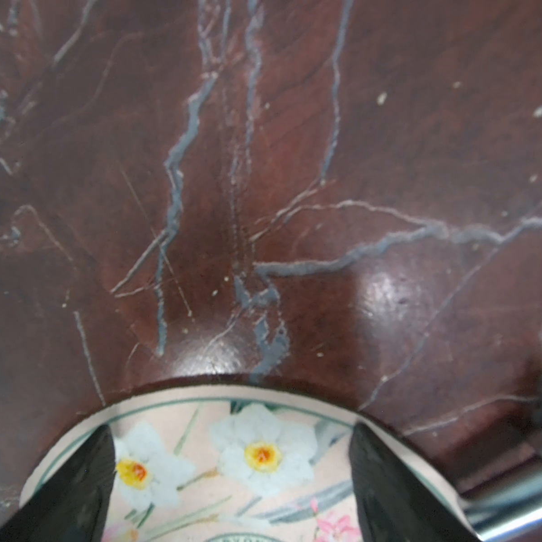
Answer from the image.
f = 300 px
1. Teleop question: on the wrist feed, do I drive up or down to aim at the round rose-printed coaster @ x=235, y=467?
Down
